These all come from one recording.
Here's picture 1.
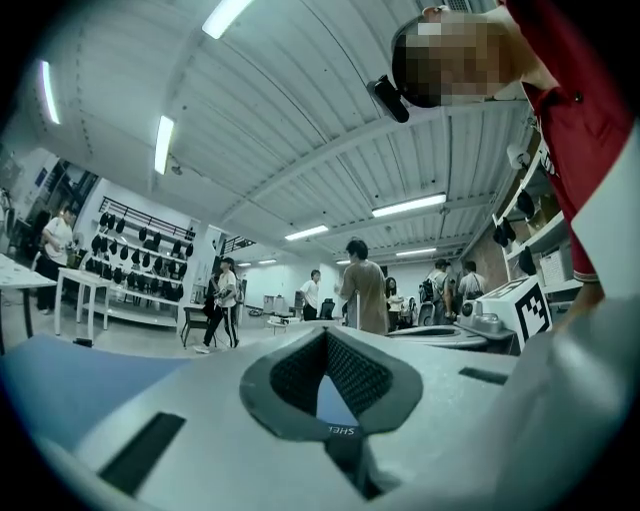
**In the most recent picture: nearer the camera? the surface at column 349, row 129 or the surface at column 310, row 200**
the surface at column 349, row 129

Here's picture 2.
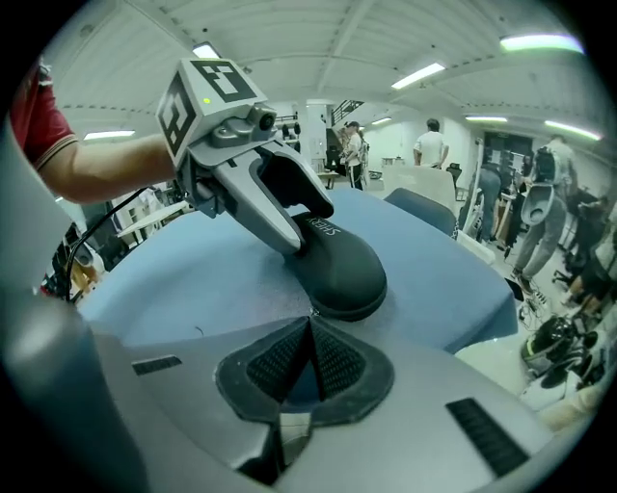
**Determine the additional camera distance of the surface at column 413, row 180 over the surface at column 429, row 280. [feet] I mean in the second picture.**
1.6 feet

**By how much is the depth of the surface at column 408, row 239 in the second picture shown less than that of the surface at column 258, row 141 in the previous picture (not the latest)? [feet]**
4.9 feet

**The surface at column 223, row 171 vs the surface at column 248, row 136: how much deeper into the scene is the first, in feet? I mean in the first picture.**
1.9 feet

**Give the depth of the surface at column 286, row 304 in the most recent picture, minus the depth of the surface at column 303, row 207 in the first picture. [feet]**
-10.3 feet

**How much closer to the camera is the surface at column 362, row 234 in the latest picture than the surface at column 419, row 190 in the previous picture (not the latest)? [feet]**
7.0 feet

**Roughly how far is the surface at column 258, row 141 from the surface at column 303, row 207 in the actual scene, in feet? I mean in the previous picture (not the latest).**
5.6 feet

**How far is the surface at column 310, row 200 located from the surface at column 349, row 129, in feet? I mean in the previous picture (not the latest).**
5.4 feet

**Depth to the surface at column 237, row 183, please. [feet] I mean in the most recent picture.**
0.4 feet

